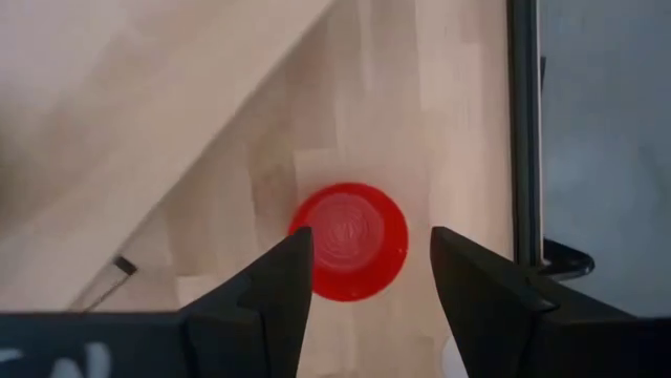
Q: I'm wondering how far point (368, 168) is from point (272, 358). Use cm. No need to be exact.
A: Estimated: 30cm.
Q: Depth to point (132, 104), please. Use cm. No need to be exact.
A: Approximately 22cm.
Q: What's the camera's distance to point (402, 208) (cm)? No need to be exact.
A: Point (402, 208) sits about 38cm away.
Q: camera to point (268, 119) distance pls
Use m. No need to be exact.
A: It's roughly 0.35m from the lens.
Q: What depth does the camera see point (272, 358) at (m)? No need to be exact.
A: Roughly 0.08m.
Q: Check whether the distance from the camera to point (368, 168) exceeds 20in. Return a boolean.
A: false
